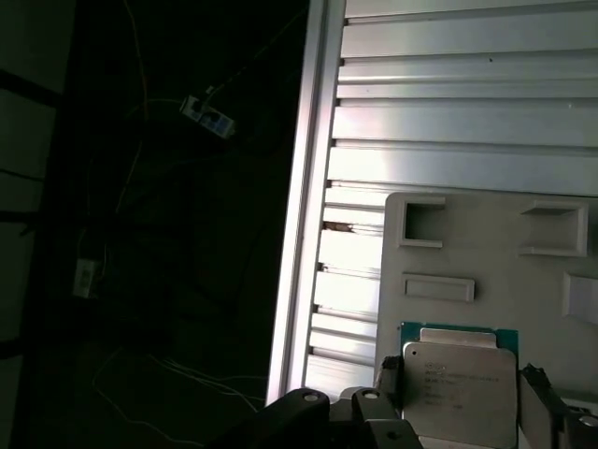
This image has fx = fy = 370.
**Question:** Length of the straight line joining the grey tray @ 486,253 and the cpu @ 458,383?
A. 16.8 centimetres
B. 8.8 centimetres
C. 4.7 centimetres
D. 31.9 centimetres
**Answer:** A

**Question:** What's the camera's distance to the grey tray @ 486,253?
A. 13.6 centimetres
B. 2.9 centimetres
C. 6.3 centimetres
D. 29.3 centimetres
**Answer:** D

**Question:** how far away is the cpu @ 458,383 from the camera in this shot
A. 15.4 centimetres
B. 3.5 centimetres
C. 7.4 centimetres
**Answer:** A

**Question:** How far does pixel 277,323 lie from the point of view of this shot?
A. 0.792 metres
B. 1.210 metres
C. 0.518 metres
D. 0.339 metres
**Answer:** D

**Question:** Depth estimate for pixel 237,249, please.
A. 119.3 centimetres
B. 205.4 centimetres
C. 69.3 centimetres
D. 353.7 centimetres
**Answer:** A

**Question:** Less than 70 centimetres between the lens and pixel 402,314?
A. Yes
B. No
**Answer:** A

